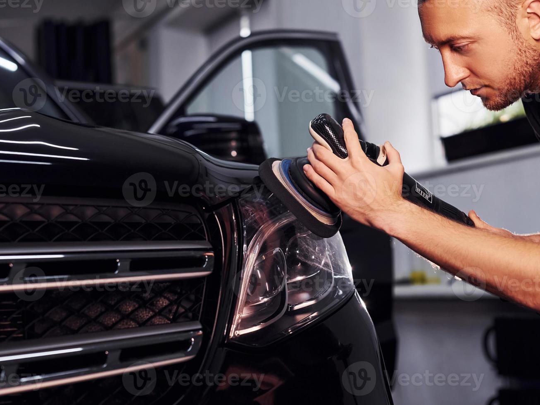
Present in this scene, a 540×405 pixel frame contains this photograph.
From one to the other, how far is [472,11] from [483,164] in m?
1.83

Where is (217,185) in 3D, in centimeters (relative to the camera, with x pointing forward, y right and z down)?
(88, -8, -3)

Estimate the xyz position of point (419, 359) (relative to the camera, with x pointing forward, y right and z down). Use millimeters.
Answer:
(3160, 876, 918)

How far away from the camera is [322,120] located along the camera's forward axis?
0.93 m

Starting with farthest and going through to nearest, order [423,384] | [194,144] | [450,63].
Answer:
[423,384]
[194,144]
[450,63]

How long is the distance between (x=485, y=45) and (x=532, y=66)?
0.13 m

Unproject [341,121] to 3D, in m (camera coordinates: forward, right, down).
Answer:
(1.99, 0.26, -0.30)

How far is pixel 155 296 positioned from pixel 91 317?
97 millimetres

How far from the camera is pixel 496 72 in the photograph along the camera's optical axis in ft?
3.85

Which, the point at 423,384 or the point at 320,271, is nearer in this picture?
the point at 320,271

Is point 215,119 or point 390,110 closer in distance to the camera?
point 215,119

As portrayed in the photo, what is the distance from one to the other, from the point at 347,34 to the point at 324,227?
3.14m

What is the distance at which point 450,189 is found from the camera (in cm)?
302

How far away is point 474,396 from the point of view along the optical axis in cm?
277

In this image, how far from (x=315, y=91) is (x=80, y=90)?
1007 millimetres

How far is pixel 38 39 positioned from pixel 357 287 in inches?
250

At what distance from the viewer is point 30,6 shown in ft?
22.3

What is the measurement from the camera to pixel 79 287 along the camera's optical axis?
76 cm

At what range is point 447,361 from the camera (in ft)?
9.84

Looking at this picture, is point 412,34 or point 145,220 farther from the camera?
point 412,34

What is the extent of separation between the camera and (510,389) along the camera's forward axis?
234 centimetres

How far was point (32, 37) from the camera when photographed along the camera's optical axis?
7.55 metres

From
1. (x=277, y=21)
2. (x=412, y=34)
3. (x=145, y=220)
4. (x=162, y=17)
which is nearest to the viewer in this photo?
(x=145, y=220)
